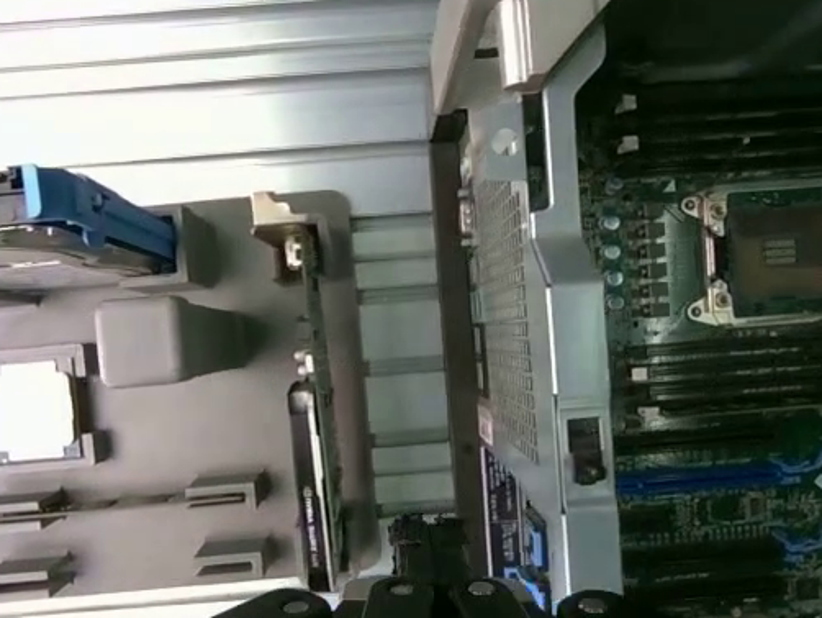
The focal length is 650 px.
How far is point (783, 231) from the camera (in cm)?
33.8
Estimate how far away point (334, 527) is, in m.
0.283
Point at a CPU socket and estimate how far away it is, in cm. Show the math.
Position in the image: (778, 240)
Edge pixels: (772, 183), (778, 323)
Apparent size = sqrt((778 - 772)**2 + (323 - 183)**2) = 140 px
Actual size ~ 7.4 cm
Distance from the camera = focal length * actual size / apparent size = 650 * 7.4 / 140 = 34.4 cm
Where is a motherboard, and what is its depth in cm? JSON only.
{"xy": [752, 207], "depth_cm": 33.6}
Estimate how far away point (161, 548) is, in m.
0.353
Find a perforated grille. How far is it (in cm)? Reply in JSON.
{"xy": [501, 207], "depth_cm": 24.3}
